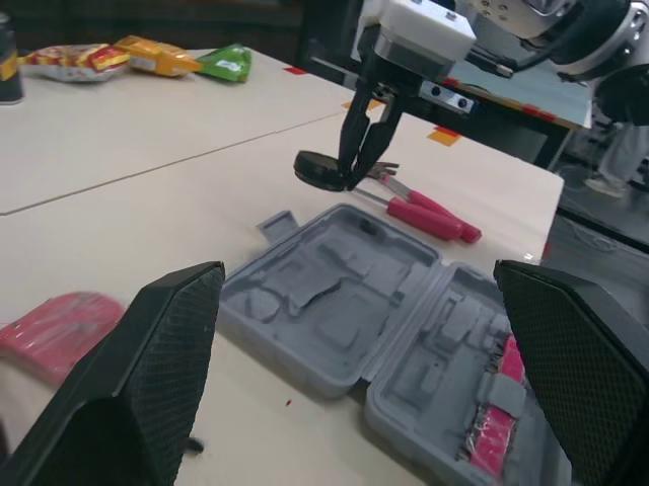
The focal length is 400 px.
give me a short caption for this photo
robot arms working around an open grey toolcase
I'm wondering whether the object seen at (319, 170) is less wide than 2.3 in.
yes
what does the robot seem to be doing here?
it looks like it's packing tools into a case or taking them out.
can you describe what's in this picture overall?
an open grey plastic case with molded slots sits on a pale table, with pink-handled tools lying just behind it. another robot arm reaches in from the top holding a round black object, while the dark jaws of the near gripper frame the view. there are also some colorful snack bags and a dark can at the back left, and something pink and shiny on the left.
